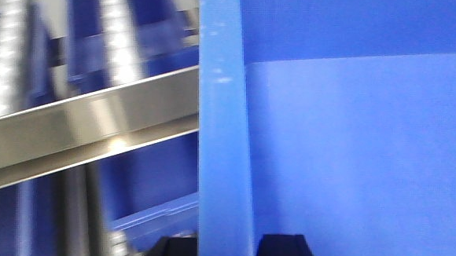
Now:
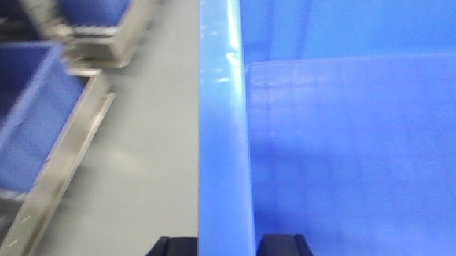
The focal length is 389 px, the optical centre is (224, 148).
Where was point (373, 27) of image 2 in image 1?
[374, 31]
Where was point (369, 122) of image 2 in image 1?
[370, 127]
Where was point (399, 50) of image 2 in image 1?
[400, 55]
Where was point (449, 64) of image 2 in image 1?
[450, 68]
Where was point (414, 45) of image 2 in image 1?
[415, 49]
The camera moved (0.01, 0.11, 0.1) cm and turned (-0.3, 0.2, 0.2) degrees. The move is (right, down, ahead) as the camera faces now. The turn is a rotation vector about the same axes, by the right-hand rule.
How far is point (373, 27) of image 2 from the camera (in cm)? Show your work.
Match in image 1: (374, 31)
Lens distortion: small
Corrected for the turn = (374, 31) rotated by (0.3, -0.2, -0.2) degrees = (372, 28)
Disparity in x = 372 - 373 = -1 px, too small to triangulate
Depth ≈ 30.7 cm
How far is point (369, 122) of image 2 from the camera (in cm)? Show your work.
Match in image 1: (370, 127)
Lens distortion: small
Corrected for the turn = (370, 127) rotated by (0.3, -0.2, -0.2) degrees = (368, 124)
Disparity in y = 124 - 122 = 2 px, too small to triangulate
Depth ≈ 30.9 cm
